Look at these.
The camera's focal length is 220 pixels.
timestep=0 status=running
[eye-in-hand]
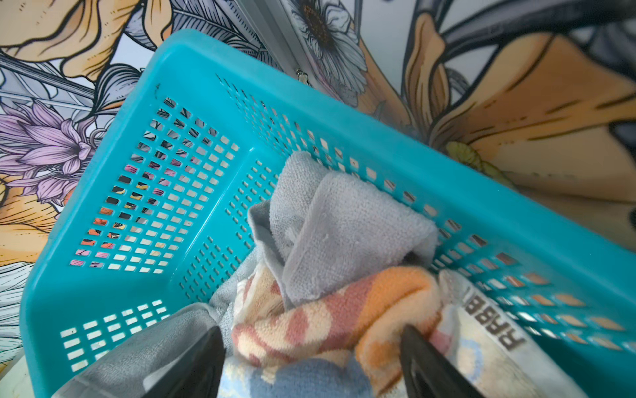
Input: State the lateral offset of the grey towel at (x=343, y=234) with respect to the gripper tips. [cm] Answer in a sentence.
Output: My estimate is 1.7 cm to the right.
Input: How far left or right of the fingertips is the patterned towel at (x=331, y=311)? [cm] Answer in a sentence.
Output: That's 1.0 cm to the right.
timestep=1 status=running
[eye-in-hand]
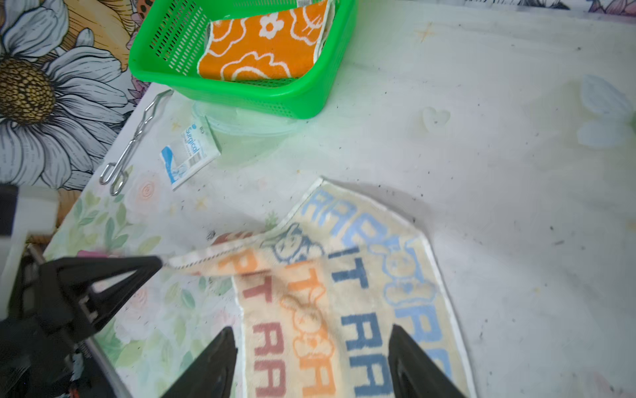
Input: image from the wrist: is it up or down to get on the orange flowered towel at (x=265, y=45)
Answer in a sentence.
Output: Shift up.
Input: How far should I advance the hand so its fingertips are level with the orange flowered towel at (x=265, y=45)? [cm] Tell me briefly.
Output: 40.7 cm ahead.
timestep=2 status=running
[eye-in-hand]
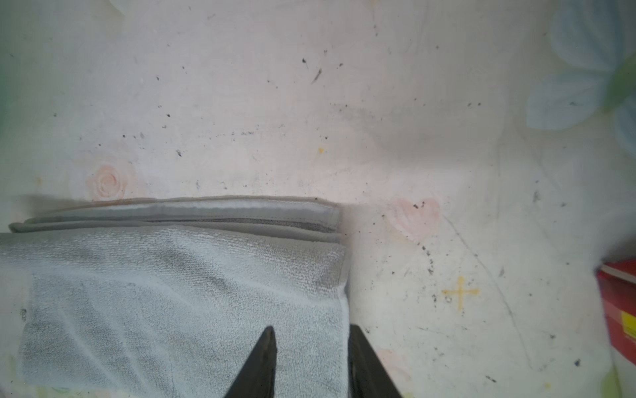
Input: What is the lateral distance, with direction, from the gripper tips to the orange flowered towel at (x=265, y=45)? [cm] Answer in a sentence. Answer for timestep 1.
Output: That's 7.6 cm to the left.
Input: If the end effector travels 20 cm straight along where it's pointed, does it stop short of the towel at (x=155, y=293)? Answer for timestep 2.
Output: no
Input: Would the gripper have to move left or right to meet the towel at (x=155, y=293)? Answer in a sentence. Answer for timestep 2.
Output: It's left for the towel at (x=155, y=293).
